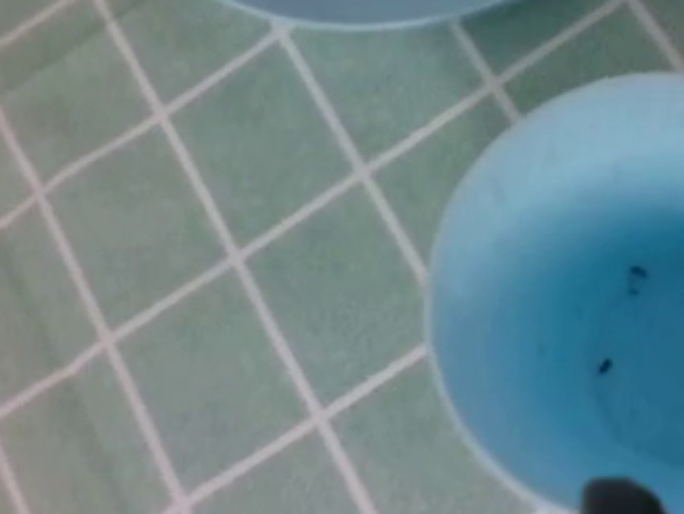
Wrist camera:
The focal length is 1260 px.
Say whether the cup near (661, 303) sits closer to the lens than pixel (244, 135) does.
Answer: Yes
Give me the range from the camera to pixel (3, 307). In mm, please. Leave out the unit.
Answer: 370
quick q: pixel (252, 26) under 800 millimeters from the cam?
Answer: Yes
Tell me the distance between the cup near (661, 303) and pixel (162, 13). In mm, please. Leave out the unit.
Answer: 168
